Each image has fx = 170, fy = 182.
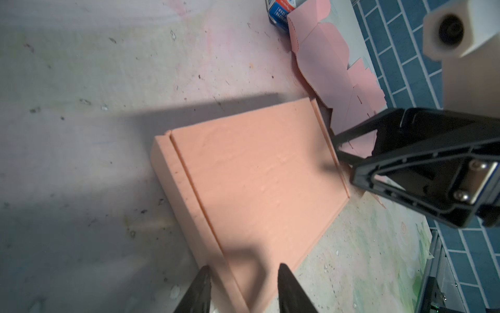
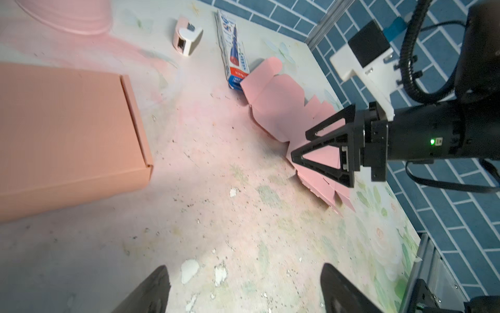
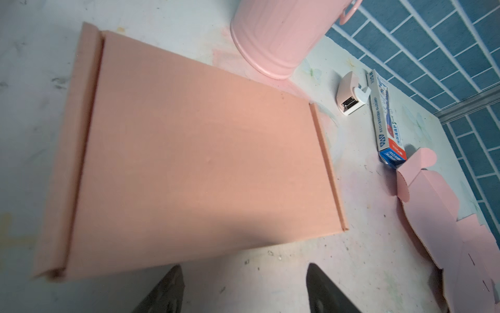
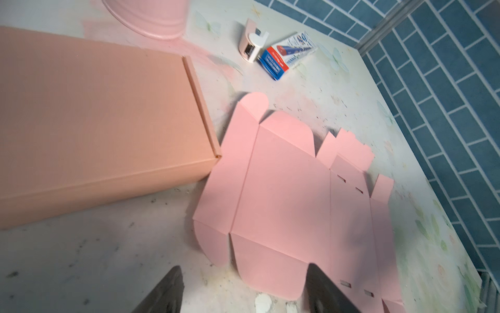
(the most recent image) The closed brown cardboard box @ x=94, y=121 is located 127 mm from the end effector's fingertips.
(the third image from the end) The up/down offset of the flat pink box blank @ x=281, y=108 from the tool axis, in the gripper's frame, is 27 mm up.
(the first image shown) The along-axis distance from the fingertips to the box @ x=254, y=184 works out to 35 mm.
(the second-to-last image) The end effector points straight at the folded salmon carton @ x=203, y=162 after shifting 22 mm left and 47 mm up.
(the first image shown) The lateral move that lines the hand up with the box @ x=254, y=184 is 8 mm right.
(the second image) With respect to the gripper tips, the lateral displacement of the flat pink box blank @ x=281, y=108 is 92 mm right.
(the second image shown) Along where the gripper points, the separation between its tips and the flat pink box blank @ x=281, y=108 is 351 mm.
